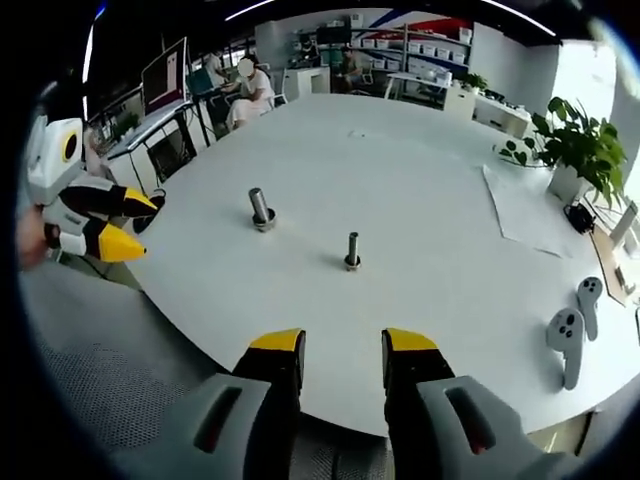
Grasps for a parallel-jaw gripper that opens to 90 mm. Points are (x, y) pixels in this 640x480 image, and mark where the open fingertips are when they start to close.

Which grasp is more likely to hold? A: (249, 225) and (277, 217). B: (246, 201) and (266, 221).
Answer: B

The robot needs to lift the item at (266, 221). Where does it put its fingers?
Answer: [[241, 215], [279, 201]]

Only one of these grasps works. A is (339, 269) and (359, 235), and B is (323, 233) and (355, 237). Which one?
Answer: A

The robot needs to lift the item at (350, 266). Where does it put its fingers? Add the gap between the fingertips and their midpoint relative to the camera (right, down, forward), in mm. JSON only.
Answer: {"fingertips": [[342, 250], [363, 255]], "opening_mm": 26, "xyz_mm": [21, 16, 244]}

